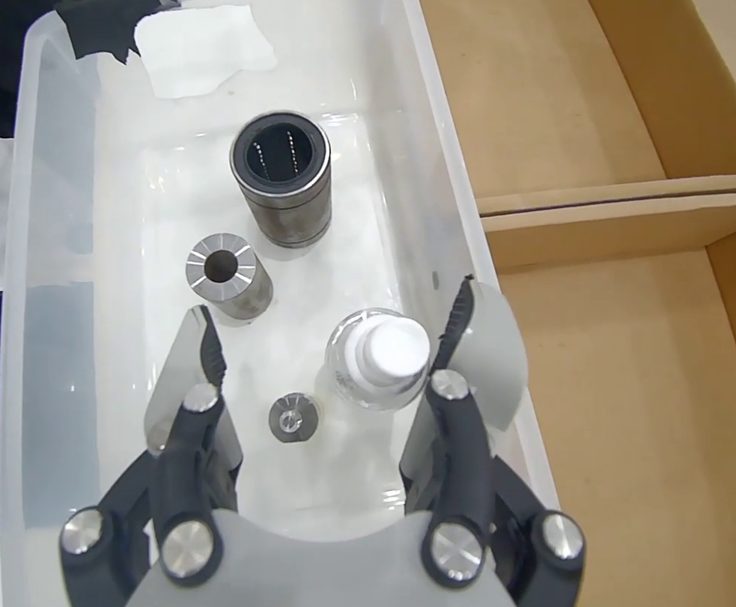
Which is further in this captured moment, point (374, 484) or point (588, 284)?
point (588, 284)

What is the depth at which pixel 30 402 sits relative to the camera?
0.407ft

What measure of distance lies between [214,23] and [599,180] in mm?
268

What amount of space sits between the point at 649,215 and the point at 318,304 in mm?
189

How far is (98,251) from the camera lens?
228 millimetres

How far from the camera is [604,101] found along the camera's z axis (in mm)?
278

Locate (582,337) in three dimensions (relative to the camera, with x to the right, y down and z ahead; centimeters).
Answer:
(13.7, 2.2, 23.5)

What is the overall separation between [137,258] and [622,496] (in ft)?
1.128

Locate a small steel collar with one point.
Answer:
(292,418)

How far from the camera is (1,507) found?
10.8cm

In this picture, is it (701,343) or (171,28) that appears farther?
(701,343)

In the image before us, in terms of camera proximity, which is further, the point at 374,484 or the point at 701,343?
the point at 701,343

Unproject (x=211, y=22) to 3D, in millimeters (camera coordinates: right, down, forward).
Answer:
(-84, -151, 178)

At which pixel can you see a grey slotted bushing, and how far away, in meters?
(228, 274), 0.193 meters

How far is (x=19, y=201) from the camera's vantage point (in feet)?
0.440

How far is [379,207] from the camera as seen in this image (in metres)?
0.248

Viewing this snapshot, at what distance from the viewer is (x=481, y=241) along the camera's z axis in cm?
14.2

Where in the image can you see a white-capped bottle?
(381, 364)

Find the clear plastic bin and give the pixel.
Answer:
(441, 119)

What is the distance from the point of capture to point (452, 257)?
6.29 inches

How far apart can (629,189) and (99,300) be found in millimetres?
319

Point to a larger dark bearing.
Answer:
(283,178)
